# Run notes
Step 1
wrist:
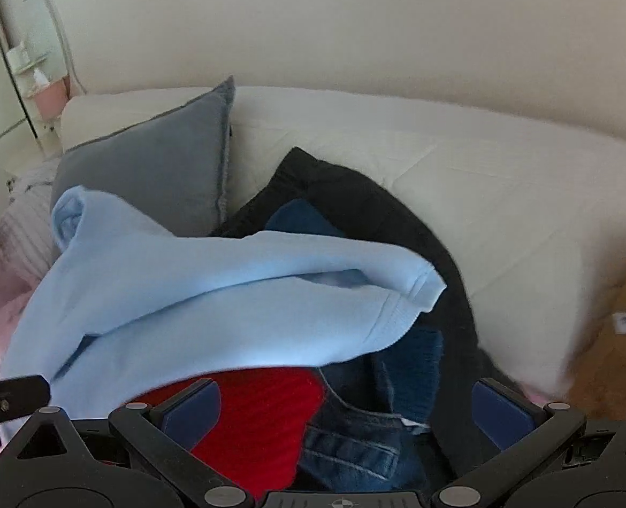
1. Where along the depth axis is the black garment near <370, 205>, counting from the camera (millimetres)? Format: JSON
{"value_mm": 417}
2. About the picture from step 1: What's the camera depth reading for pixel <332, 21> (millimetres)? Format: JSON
{"value_mm": 564}
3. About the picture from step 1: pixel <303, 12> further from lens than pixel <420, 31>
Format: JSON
{"value": true}
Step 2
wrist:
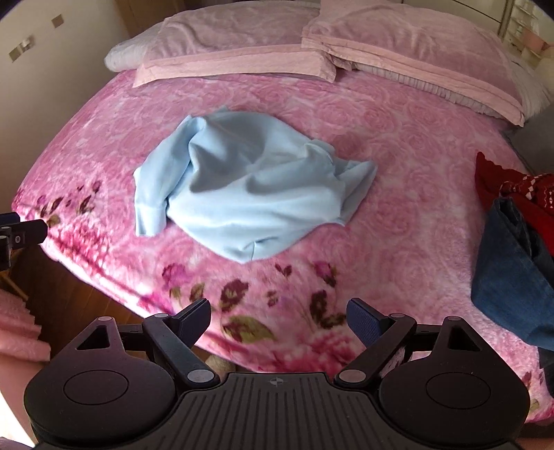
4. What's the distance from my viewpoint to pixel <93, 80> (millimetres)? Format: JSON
{"value_mm": 1225}
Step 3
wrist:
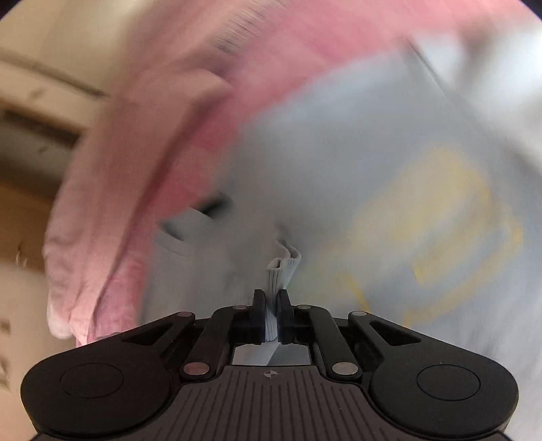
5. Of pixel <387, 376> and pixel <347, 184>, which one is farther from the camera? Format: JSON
{"value": "pixel <347, 184>"}
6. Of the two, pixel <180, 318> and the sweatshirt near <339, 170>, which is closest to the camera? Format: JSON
{"value": "pixel <180, 318>"}
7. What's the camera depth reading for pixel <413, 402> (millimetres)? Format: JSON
{"value_mm": 40}
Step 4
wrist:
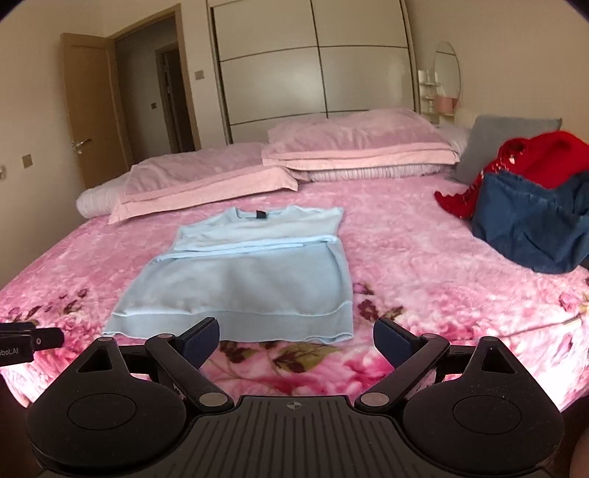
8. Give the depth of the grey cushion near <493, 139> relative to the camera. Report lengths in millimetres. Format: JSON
{"value_mm": 738}
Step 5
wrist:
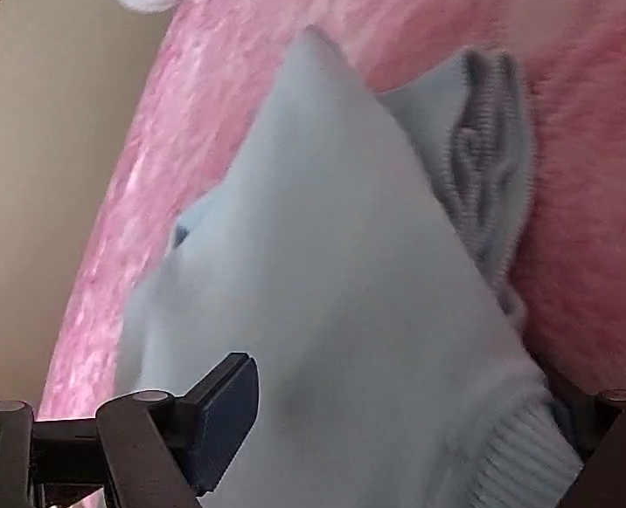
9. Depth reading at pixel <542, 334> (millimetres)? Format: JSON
{"value_mm": 150}
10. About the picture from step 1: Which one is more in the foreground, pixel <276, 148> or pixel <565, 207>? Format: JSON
{"value": "pixel <565, 207>"}
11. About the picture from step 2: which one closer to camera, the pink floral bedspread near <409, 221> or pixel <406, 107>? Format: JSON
{"value": "pink floral bedspread near <409, 221>"}
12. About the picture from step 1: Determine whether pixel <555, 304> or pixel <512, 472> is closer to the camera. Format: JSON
{"value": "pixel <512, 472>"}
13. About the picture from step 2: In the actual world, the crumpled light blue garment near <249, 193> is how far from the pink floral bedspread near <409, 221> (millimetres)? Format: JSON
{"value_mm": 308}
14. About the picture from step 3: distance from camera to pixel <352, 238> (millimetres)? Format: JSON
{"value_mm": 154}
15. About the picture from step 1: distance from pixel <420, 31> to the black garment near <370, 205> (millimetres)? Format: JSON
{"value_mm": 300}
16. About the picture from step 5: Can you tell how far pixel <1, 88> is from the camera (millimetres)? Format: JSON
{"value_mm": 1658}
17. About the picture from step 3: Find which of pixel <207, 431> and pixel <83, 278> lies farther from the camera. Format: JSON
{"value": "pixel <83, 278>"}
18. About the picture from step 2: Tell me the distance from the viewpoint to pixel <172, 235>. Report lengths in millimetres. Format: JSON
{"value_mm": 474}
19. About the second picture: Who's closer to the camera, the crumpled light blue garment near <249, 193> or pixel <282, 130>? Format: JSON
{"value": "crumpled light blue garment near <249, 193>"}
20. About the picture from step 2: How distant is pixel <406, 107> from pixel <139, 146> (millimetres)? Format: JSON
{"value_mm": 774}
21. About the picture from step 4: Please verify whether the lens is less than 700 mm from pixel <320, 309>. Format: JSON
{"value": true}
